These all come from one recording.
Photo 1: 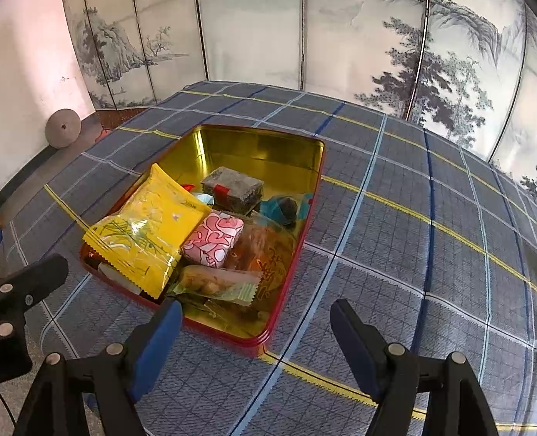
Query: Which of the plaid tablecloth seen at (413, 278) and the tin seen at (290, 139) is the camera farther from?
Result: The tin
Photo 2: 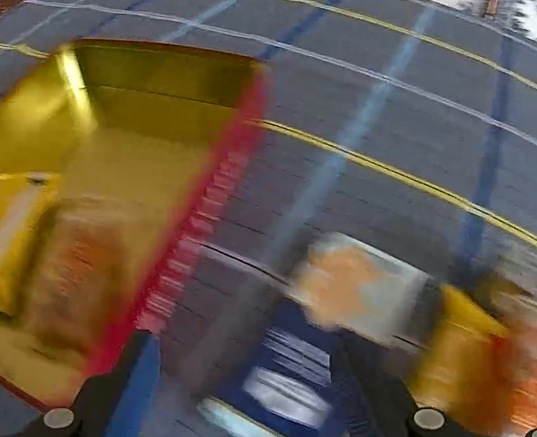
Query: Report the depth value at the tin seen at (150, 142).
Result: 0.277 m
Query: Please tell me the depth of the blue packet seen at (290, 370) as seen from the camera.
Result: 0.171 m
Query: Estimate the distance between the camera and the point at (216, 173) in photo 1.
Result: 0.254 m
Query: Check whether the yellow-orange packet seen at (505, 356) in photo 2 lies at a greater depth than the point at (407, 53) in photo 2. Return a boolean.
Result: False
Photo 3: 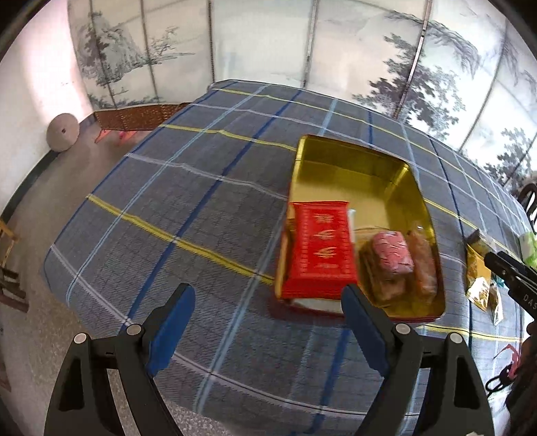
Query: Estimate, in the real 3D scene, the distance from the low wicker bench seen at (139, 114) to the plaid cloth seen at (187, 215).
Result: 1.596 m
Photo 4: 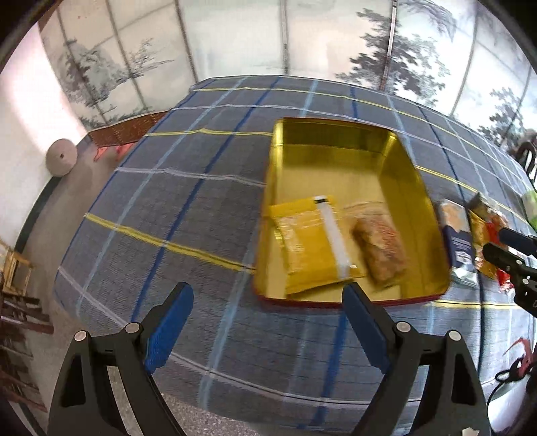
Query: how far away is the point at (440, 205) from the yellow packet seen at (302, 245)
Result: 0.213 m
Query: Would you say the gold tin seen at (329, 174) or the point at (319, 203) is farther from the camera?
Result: The gold tin seen at (329, 174)
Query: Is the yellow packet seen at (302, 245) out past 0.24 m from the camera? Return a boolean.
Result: False
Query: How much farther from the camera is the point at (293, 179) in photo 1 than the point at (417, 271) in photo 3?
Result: 0.119 m
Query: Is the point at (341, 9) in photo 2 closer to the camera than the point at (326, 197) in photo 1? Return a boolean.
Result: False
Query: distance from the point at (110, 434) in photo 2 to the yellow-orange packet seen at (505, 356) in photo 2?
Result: 0.158 m
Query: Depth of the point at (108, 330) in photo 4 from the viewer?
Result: 0.164 m
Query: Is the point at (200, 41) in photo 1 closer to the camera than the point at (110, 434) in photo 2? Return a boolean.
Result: False
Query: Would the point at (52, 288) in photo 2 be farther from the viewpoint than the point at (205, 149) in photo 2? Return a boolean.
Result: False
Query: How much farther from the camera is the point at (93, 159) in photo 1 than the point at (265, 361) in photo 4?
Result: 0.201 m
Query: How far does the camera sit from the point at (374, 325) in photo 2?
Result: 0.185 m
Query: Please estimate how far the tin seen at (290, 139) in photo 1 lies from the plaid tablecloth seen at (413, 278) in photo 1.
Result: 0.208 m
